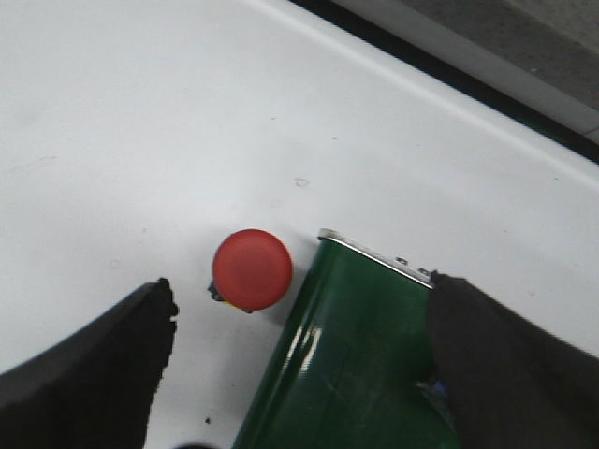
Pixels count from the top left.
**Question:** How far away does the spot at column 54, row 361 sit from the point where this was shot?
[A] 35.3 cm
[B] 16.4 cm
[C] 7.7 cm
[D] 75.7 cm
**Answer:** C

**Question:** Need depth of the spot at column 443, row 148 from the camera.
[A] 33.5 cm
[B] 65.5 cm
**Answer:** A

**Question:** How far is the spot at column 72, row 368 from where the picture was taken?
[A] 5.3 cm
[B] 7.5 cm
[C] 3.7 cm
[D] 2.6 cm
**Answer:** B

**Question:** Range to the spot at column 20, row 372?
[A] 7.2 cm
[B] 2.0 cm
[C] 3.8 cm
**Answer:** A

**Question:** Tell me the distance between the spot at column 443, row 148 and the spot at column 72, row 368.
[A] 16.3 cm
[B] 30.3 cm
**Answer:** B

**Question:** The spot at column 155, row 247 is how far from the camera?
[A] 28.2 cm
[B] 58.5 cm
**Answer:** A

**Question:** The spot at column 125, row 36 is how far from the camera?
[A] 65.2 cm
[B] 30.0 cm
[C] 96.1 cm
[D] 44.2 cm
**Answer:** B

